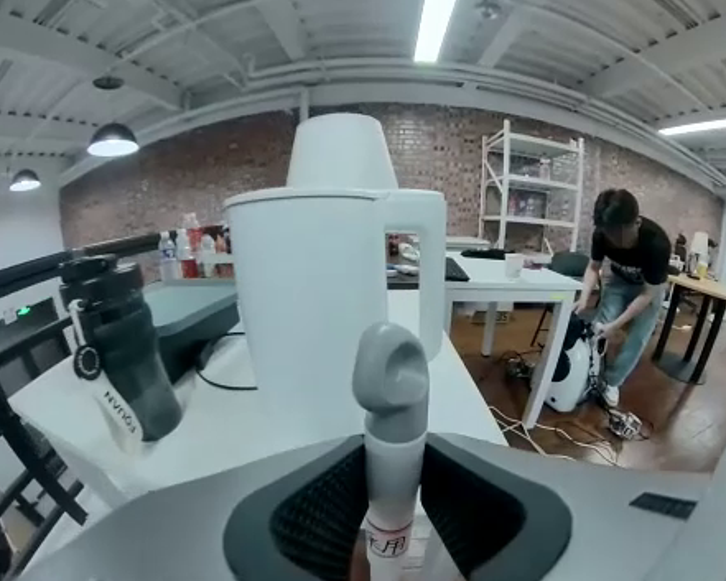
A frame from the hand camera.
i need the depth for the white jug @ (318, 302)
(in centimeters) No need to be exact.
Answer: Roughly 19 cm from the viewpoint.
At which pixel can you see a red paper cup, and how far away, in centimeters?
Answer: I'd need a view that shows the red paper cup, and this one doesn't.
